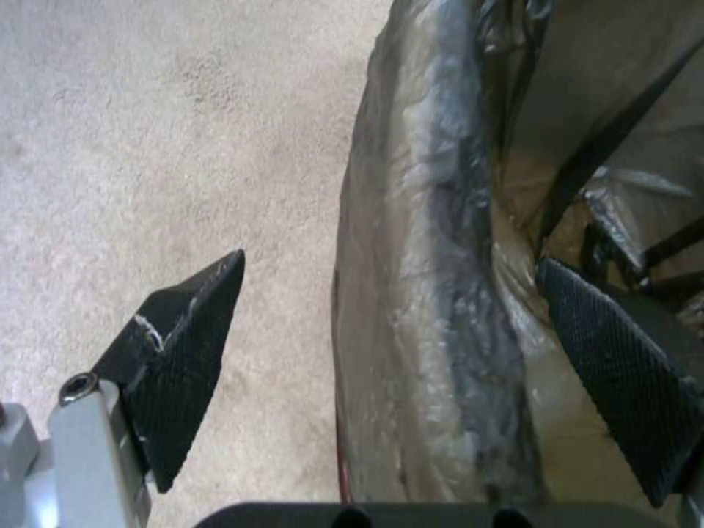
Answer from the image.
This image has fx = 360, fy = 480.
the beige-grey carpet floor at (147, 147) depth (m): 0.319
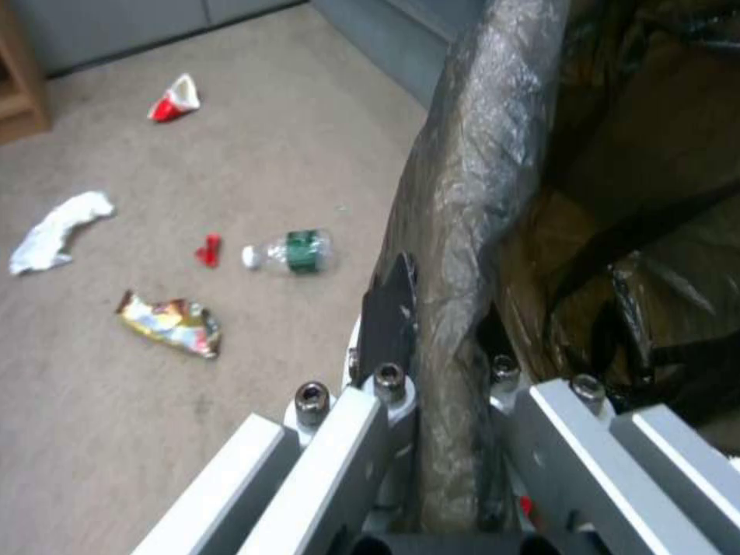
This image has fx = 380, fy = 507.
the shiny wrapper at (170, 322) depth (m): 0.654
